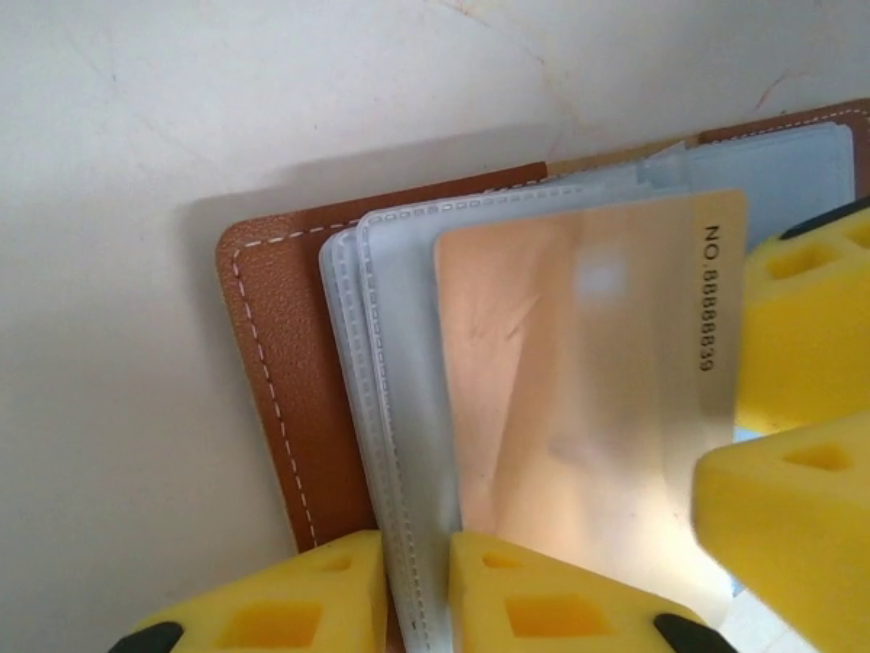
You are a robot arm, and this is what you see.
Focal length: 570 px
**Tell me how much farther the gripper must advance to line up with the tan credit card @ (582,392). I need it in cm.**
The tan credit card @ (582,392) is 1.3 cm ahead.

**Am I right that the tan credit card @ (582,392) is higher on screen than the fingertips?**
Yes.

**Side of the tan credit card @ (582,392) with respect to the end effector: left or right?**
I'd say right.

